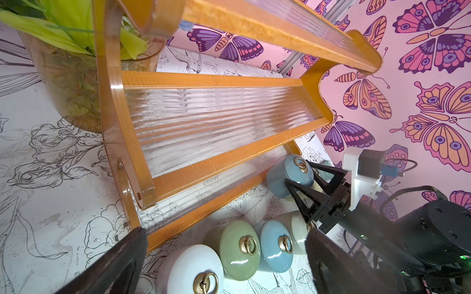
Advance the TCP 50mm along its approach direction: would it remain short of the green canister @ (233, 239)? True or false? true
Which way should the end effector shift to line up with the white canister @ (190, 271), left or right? left
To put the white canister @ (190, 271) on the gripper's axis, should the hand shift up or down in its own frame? down
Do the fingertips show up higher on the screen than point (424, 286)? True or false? true
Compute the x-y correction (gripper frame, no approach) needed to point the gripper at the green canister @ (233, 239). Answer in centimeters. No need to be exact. right: 1cm, down: 15cm
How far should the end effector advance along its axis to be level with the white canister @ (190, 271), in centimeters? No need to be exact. 5cm
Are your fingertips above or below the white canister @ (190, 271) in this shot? above
